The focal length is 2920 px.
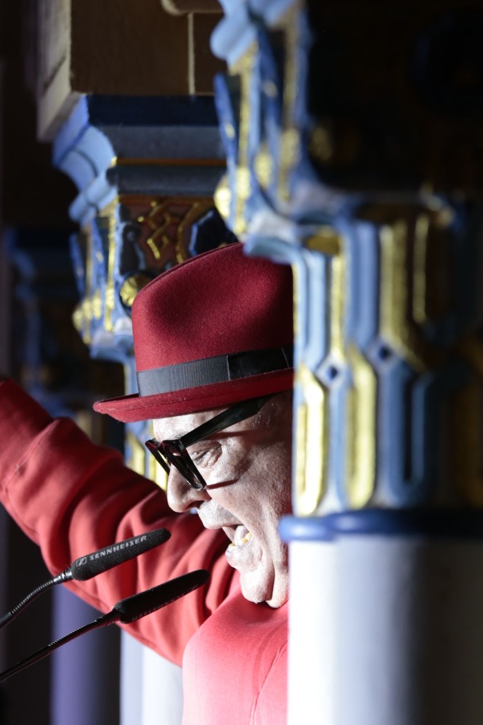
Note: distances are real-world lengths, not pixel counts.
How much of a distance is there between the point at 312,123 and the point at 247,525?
124 centimetres

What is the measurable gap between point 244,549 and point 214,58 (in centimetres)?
137

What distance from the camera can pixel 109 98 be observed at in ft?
14.8

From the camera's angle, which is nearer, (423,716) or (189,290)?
(423,716)

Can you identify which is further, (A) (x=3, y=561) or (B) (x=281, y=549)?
(A) (x=3, y=561)

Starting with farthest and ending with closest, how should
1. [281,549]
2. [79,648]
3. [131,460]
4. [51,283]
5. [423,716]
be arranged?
[51,283] > [79,648] > [131,460] > [281,549] > [423,716]

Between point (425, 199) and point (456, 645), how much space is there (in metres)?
0.32

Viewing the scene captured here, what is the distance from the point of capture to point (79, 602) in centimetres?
666

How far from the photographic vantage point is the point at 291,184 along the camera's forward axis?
6.88 ft

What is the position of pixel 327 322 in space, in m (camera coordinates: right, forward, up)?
(0.07, 2.28, 0.03)

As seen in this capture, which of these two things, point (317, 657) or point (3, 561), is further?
point (3, 561)

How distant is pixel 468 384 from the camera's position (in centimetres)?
215

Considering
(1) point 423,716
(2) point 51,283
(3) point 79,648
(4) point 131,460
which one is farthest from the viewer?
(2) point 51,283

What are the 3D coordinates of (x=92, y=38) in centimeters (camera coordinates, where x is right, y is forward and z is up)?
(-23, 448, 50)

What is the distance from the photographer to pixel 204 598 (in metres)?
3.88

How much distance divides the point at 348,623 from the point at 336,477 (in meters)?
0.13

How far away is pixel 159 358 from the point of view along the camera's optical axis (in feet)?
10.9

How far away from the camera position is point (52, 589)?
7.83 metres

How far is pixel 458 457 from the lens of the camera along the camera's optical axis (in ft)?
7.02

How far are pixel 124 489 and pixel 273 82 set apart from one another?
2.03m

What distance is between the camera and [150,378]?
132 inches

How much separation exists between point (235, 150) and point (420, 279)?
10.4 inches

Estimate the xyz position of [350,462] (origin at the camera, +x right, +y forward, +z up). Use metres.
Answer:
(0.08, 2.21, -0.08)
